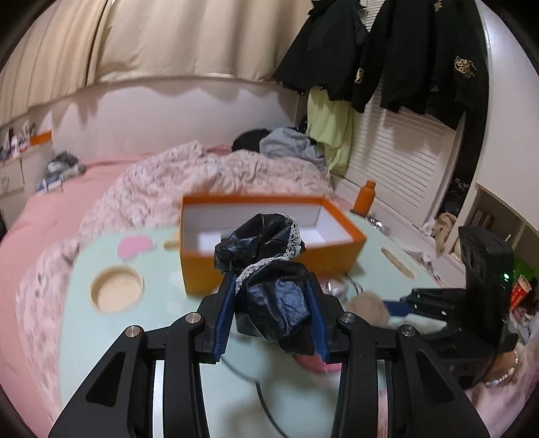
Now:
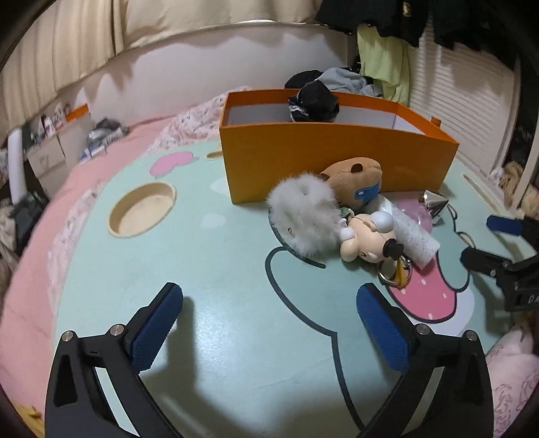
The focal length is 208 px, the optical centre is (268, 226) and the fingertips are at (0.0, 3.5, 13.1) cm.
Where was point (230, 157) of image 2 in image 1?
[187, 269]
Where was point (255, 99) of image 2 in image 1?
[207, 201]
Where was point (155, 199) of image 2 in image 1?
[124, 280]
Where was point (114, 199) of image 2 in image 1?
[90, 274]
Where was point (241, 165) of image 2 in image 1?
[195, 273]
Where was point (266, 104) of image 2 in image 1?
[216, 205]
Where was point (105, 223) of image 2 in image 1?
[87, 297]
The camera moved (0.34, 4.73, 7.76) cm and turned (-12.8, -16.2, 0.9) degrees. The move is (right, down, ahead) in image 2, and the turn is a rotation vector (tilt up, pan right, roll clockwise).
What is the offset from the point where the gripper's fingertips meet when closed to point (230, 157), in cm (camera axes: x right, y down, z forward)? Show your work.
In image 1: (187, 269)
Lens distortion: too large to triangulate
Depth by eye ≈ 13.9 cm
Right of the camera ≈ -2.7 cm
Down from the camera ≈ -4.8 cm
From the fingertips = (right, down, depth) - fingertips = (-2.7, -4.8, 13.9) - (0.0, 3.5, 13.1) = (-2.7, -8.3, 0.8) cm
Is that point where the fingertips would close? no
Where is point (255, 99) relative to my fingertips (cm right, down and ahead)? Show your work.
In image 1: (207, 201)
Lens distortion: too large to triangulate
Depth by eye ≈ 21.4 cm
Right of the camera ≈ -1.5 cm
Down from the camera ≈ -15.1 cm
From the fingertips = (right, down, depth) - fingertips = (-1.5, -15.1, 21.4) - (0.0, 3.5, 13.1) = (-1.5, -18.6, 8.3) cm
Is that point where the fingertips would close? no
